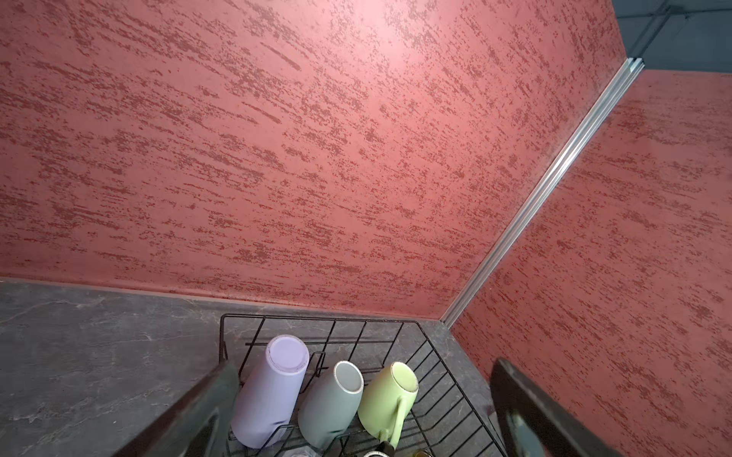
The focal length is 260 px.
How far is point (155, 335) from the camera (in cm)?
43.4
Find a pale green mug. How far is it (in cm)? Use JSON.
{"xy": [384, 398], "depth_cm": 43.6}
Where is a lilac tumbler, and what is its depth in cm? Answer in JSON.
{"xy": [269, 395], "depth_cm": 32.6}
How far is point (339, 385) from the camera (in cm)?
37.3
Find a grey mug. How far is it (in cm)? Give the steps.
Pixel: (328, 408)
Endpoints: (310, 387), (352, 420)
Apparent size = sqrt((352 - 310)**2 + (420 - 387)**2) = 53 px
Physical size ~ 7.7 cm
Depth = focal length * physical size / apparent size = 260 * 7.7 / 53 = 37.8 cm
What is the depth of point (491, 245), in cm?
90.6
